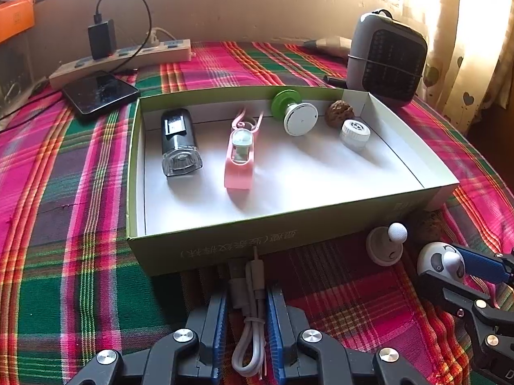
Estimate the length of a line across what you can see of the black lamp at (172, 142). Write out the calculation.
Real size ≈ 2.4 cm
Opposite edges: (161, 145), (195, 138)
Apparent size = √((195 - 161)² + (145 - 138)²) = 35 px
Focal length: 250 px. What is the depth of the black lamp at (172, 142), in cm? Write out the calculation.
Distance = focal length × real size / apparent size = 250 × 2.4 / 35 = 17.1 cm
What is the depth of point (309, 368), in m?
0.067
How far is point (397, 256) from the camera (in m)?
0.135
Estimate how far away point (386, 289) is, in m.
0.133
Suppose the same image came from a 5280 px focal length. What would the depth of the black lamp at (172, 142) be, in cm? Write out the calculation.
Distance = focal length × real size / apparent size = 5280 × 2.4 / 35 = 362.1 cm
